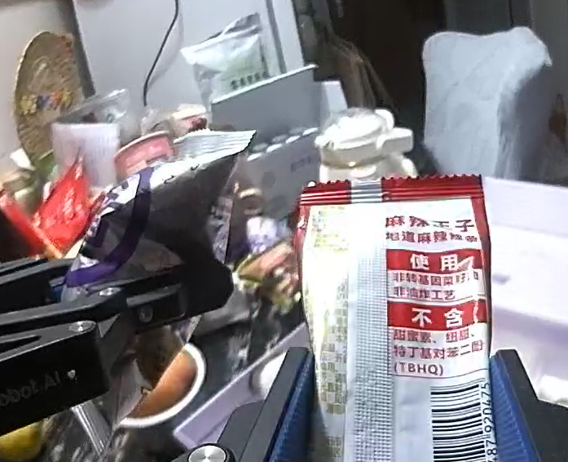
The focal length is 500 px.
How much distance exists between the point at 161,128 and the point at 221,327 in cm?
45.8

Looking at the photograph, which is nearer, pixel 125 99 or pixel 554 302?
pixel 554 302

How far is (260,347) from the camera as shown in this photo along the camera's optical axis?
0.491 m

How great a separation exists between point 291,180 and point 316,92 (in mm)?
181

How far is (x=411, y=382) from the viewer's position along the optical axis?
0.113 m

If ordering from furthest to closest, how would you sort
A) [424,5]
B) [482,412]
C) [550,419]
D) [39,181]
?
1. [424,5]
2. [39,181]
3. [482,412]
4. [550,419]

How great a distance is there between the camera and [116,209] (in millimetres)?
168

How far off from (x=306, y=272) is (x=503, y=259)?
14.08 inches

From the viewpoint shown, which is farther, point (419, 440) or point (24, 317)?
point (24, 317)

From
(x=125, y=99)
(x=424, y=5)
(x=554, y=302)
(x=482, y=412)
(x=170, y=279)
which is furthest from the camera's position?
(x=424, y=5)

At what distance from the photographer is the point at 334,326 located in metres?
0.128

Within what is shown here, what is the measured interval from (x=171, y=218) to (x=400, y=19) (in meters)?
3.910

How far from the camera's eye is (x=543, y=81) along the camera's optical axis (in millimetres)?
512

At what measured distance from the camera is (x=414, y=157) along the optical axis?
84.7cm

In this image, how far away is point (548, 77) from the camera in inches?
20.33

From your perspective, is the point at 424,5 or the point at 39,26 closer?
the point at 39,26

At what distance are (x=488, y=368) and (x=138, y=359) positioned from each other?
0.385ft

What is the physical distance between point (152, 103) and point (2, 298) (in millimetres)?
1040

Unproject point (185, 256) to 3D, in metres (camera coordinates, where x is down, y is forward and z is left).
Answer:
(0.009, 0.178, 0.036)

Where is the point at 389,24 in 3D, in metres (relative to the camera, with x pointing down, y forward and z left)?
(-1.620, 3.631, -0.764)

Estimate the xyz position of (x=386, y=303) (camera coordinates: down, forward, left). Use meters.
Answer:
(0.019, 0.128, -0.026)

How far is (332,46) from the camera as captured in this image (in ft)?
4.924

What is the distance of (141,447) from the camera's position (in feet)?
1.337
